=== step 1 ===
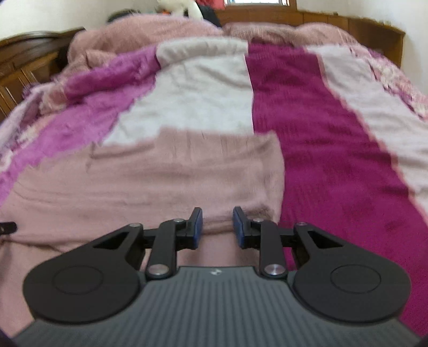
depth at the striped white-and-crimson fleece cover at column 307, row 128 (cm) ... 26.5
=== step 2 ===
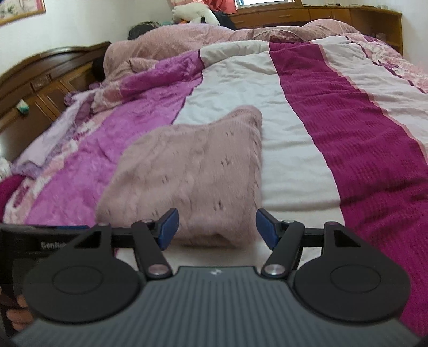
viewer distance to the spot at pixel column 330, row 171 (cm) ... 22.8
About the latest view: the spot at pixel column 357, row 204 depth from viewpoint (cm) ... 18.8
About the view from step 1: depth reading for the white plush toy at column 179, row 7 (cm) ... 165.7
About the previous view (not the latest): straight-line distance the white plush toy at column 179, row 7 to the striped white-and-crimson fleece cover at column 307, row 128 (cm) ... 226.6
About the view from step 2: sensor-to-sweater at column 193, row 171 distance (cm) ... 22.6
